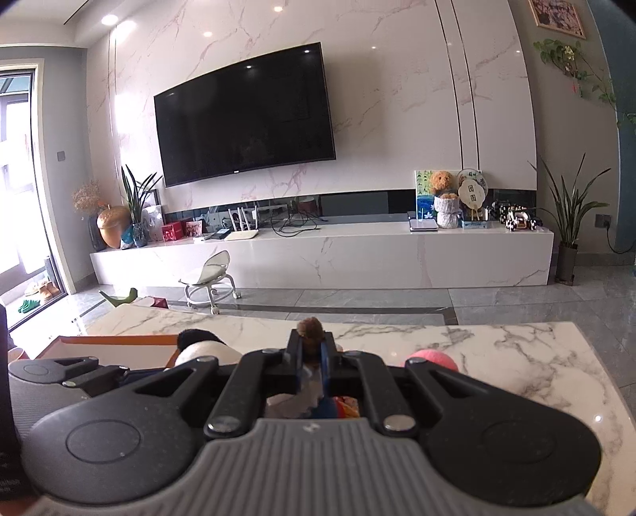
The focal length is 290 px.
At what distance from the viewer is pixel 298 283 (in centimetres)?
167.5

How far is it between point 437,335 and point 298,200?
1438 millimetres

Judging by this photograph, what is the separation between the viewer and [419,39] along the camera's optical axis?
120.8cm

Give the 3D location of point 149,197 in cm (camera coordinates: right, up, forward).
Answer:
(-127.3, 54.4, 203.0)

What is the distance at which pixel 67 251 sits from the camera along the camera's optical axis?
2.05 metres

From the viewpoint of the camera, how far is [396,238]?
143.6 centimetres

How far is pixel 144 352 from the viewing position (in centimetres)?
37.4

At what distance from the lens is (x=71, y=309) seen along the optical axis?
1.81 metres

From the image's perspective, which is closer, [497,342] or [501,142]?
[497,342]

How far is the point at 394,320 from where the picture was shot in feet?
4.20

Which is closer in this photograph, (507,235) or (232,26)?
(507,235)

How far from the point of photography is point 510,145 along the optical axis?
1301 mm

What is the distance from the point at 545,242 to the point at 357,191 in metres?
1.11

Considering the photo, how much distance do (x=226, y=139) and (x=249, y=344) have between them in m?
1.47

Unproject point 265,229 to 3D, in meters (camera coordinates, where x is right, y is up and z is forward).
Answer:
(-0.290, 0.233, 1.804)

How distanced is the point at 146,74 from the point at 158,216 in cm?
116.0

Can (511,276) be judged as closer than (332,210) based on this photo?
Yes

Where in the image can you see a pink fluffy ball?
(431, 359)
